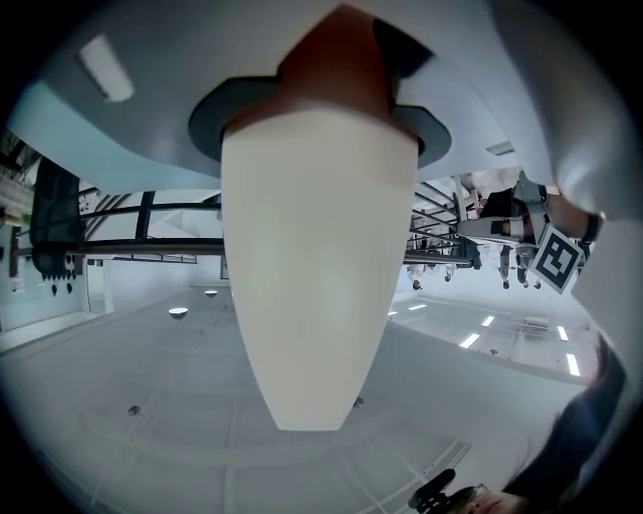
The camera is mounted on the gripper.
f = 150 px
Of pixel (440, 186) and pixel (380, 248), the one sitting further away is pixel (440, 186).
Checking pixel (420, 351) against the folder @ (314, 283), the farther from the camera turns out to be pixel (420, 351).
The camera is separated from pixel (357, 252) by 0.060m.
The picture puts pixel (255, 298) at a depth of 0.064m.
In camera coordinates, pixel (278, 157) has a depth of 0.050m.
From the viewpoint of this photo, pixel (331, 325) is 0.067m away.
